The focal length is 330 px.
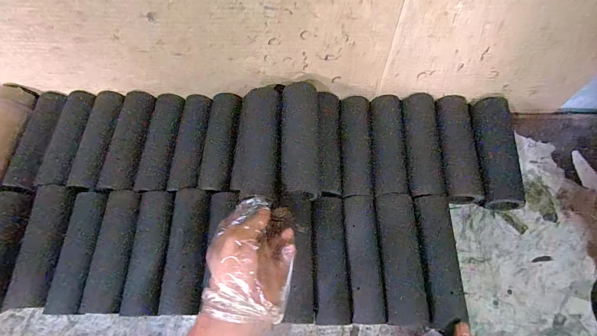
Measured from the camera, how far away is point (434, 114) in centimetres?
54.5

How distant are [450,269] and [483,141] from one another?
0.210m

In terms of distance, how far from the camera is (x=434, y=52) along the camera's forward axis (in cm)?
46.5

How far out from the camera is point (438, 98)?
1.820ft

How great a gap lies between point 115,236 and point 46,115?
0.264 m

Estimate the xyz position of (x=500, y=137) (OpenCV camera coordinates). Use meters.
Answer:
(0.319, -0.048, 0.515)

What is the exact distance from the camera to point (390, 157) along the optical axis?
523 mm

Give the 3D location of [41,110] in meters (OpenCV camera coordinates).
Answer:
(-0.444, -0.100, 0.564)

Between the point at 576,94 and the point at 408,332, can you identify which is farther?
the point at 576,94

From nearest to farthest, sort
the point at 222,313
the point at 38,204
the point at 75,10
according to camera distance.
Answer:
the point at 222,313, the point at 75,10, the point at 38,204

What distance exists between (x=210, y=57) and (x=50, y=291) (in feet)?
1.324

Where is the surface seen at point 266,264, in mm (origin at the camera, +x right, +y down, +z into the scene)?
(-38, 114, 384)

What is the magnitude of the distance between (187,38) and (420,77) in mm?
355

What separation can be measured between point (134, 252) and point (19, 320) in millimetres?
198

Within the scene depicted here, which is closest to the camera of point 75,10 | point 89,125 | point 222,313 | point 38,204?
point 222,313

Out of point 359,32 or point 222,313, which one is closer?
point 222,313

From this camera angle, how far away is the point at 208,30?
1.477 feet

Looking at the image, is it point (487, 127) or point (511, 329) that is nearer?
point (511, 329)

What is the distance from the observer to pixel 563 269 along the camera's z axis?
0.476 metres

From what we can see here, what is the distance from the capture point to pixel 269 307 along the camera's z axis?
34.4 centimetres

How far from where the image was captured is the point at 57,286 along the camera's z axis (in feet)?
1.509

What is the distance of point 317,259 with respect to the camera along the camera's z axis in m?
0.461

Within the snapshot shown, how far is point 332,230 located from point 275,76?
26.1 centimetres
